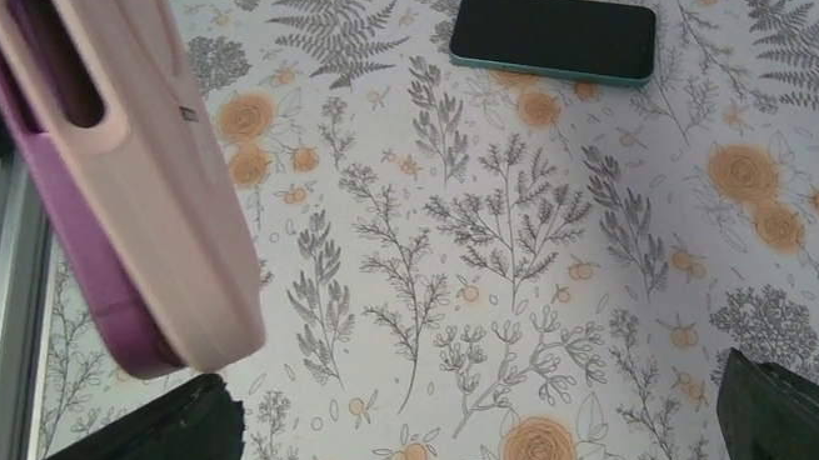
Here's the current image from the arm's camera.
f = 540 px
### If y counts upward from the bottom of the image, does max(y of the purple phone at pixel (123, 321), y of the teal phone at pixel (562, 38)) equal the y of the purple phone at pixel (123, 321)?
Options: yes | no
no

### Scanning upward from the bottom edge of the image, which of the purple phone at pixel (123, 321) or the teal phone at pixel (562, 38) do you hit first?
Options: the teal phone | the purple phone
the purple phone

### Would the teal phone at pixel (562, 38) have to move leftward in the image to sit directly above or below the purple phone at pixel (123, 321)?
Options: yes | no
yes

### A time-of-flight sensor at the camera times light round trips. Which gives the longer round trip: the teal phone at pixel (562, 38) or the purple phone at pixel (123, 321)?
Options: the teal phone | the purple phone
the teal phone

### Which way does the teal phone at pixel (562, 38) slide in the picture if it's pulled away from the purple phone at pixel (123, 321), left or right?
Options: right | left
right

